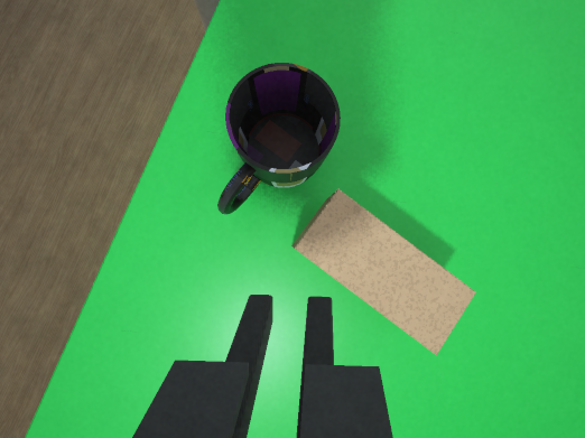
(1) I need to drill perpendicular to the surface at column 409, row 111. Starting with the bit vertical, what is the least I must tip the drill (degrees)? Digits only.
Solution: 0
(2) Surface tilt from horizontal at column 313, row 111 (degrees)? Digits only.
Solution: 88
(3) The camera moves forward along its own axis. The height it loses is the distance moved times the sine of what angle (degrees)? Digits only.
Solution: 87
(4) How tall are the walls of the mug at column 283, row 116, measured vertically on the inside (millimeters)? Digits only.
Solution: 100
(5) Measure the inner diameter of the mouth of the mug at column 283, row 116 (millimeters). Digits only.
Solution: 74
